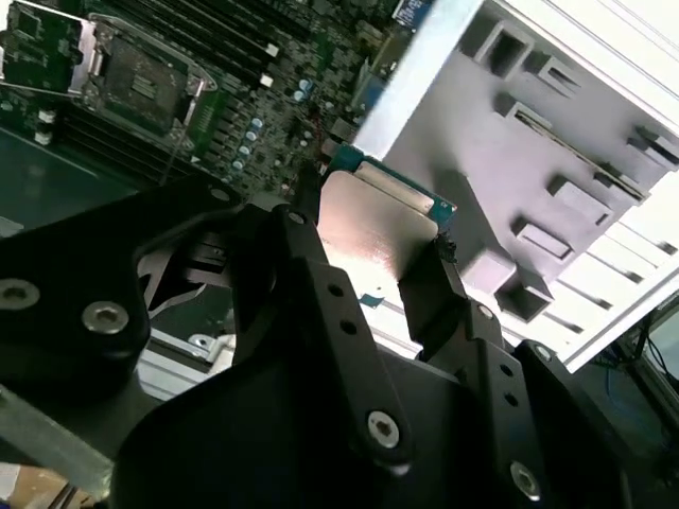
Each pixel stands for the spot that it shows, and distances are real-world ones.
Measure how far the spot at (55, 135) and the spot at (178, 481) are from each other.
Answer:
39.0 cm
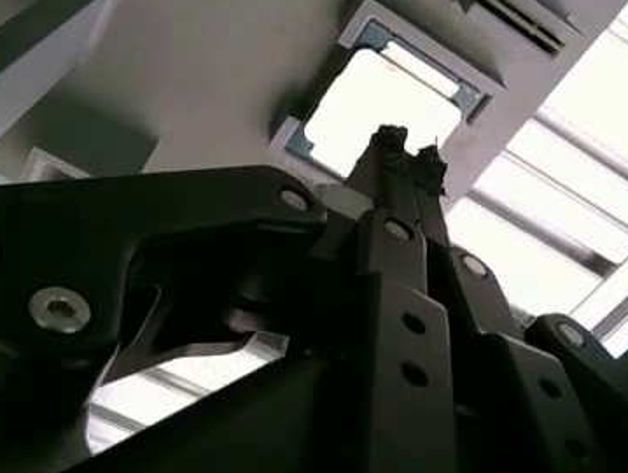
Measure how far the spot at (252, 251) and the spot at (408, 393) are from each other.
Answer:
3.8 cm
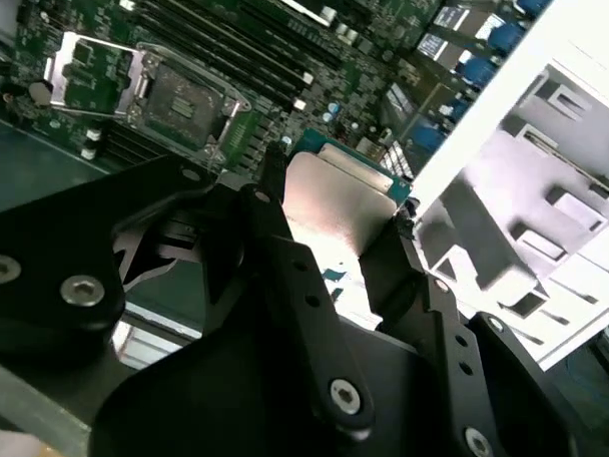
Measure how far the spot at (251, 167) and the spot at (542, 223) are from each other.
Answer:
29.5 cm
